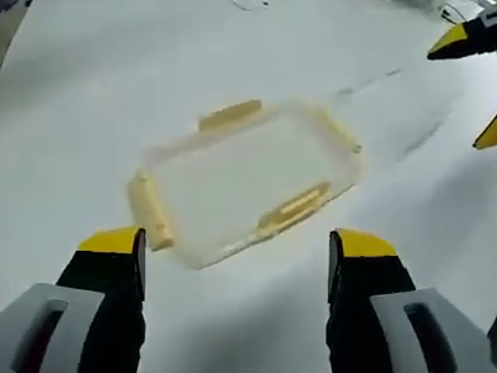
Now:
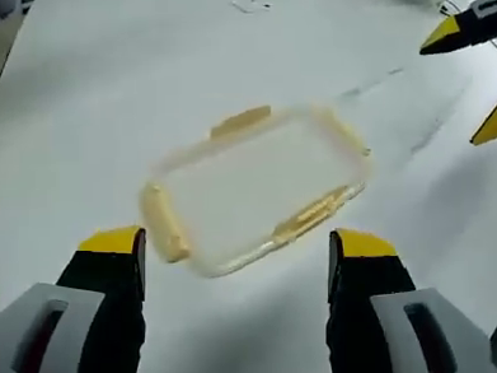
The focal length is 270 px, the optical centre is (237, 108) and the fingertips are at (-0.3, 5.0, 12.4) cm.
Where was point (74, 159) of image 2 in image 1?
[68, 150]
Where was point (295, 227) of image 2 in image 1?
[279, 220]
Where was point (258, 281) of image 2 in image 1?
[244, 274]
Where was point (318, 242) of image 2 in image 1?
[304, 237]
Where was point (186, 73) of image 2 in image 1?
[181, 67]
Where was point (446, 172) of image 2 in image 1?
[444, 174]
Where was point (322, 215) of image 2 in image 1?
[306, 210]
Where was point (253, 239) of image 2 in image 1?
[239, 231]
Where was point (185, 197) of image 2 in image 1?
[173, 187]
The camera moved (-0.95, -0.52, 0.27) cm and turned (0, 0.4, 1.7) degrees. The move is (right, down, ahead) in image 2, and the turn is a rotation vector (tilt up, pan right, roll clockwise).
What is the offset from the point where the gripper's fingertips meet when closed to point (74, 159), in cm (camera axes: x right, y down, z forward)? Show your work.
Same point in image 1: (68, 150)
Lens distortion: too large to triangulate
Estimated depth ≈ 22.0 cm
Right of the camera ≈ -15.6 cm
Down from the camera ≈ 4.9 cm
Offset = (right, down, depth) - fingertips = (-15.6, 4.9, 22.0) - (-0.3, 5.0, 12.4) = (-15.3, -0.1, 9.6) cm
Between the fingers? no
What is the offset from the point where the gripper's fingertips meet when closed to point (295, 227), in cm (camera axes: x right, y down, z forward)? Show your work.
Same point in image 1: (279, 220)
Lens distortion: too large to triangulate
Estimated depth ≈ 16.9 cm
Right of the camera ≈ 3.9 cm
Down from the camera ≈ 8.1 cm
Offset = (right, down, depth) - fingertips = (3.9, 8.1, 16.9) - (-0.3, 5.0, 12.4) = (4.2, 3.1, 4.5) cm
Between the fingers? no
